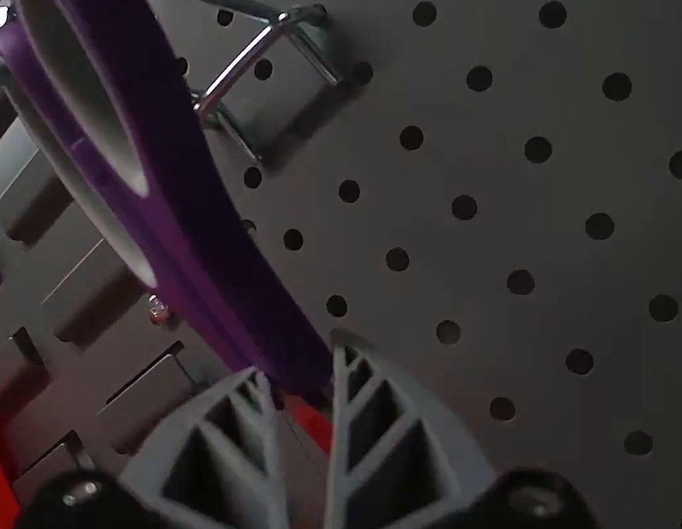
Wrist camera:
- For this image, is the camera closer to the surface at (591, 19) or not, when compared with the surface at (318, 35)?
- yes
- Less than 0.06 metres between the lens and the pegboard located at (658, 92)?
- no
- Is the surface at (93, 285) located more distant from the camera compared to the surface at (677, 318)?
- yes
- i need the depth for the surface at (281, 14)
- approx. 0.180 metres
- How far is the surface at (281, 14) from the pegboard located at (658, 92)?
- approx. 0.105 metres
- Based on this photo, what's the distance between the surface at (318, 35) and the surface at (646, 274)?
- approx. 0.117 metres
- How far is the surface at (646, 274) from where the picture was taken?
- approx. 0.161 metres
